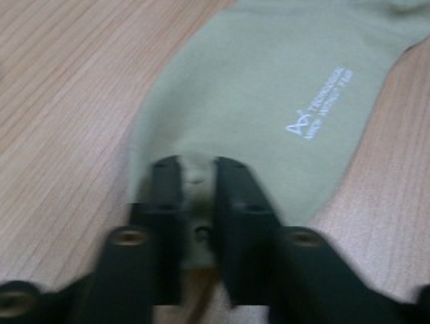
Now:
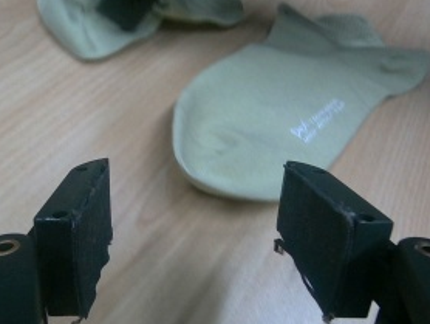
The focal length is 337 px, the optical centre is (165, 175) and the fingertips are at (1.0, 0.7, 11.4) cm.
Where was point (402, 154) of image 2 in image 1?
[424, 141]
